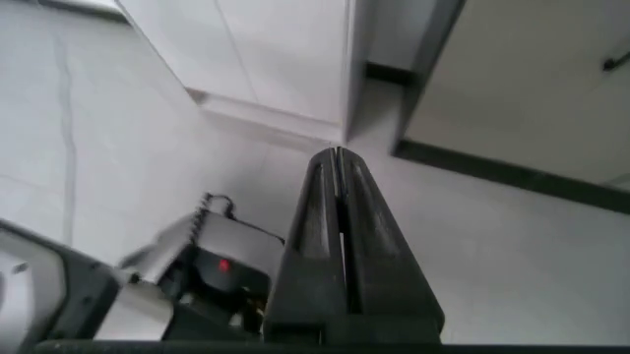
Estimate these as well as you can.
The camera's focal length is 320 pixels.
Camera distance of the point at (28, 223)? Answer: 1.188 m
